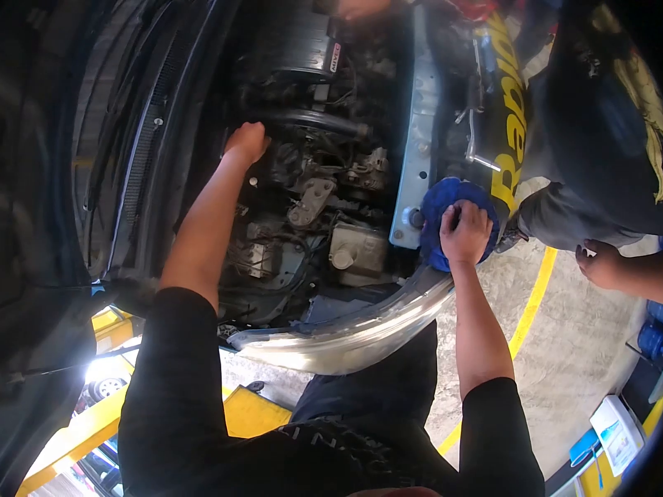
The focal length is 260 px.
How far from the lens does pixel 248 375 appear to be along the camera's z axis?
169.4 centimetres

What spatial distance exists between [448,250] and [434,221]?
0.213 feet

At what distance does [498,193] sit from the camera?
44.0 centimetres

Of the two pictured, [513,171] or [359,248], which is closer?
[513,171]

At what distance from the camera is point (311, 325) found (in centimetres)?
49.0

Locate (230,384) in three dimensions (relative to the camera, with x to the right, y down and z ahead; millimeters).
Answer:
(-778, 1078, 1693)

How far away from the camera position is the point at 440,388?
55.9cm

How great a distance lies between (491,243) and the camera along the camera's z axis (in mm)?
450

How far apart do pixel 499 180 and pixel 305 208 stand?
0.468 meters

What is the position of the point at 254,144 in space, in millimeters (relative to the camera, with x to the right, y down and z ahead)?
(-139, -193, 428)

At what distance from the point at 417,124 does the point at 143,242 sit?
0.635m

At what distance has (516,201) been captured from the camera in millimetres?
978

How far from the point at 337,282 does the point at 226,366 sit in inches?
57.45

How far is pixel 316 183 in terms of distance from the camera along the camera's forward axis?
0.634 meters

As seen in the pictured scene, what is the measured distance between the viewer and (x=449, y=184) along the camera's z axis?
1.535 ft

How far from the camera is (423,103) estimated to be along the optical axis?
454 millimetres

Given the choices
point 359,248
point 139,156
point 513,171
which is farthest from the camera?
point 359,248

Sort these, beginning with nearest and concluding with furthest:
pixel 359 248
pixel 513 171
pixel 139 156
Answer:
pixel 139 156
pixel 513 171
pixel 359 248

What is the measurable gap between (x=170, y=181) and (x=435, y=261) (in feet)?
1.955

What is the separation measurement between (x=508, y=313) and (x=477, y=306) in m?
1.126

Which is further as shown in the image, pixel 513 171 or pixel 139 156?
pixel 513 171

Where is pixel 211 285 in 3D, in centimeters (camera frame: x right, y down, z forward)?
(-14.5, 4.6, 28.4)

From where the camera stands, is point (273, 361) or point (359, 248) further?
point (359, 248)
